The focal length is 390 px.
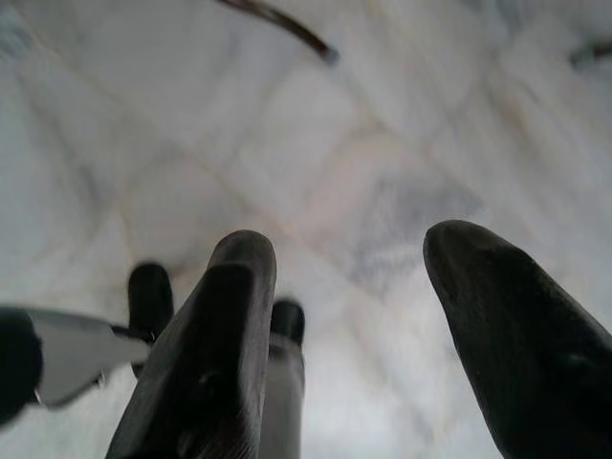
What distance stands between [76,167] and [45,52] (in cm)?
25.0

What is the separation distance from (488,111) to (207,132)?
493 millimetres

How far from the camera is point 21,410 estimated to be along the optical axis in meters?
0.33

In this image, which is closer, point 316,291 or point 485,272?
point 485,272

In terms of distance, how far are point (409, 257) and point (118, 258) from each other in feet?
1.62

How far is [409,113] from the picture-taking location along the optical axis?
67.7 centimetres

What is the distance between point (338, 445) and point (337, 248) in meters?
0.32

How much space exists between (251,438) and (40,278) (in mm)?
735

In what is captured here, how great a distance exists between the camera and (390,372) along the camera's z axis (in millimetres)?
639

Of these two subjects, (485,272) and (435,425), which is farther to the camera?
(435,425)

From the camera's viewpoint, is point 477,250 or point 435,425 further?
point 435,425

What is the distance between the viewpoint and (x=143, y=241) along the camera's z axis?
655mm

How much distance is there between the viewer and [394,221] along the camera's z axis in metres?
0.66

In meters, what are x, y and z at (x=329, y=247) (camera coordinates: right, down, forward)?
(0.036, 0.043, 0.656)

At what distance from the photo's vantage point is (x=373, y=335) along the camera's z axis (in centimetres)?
64.4

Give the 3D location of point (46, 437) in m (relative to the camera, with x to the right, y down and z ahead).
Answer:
(-0.434, 0.358, 0.638)

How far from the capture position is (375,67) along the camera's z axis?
68.4 centimetres

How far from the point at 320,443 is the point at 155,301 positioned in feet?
1.16

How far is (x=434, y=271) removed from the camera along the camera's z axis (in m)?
0.10

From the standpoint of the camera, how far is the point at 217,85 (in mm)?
683

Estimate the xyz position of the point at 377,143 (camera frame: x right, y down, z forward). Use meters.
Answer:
(0.119, -0.134, 0.671)
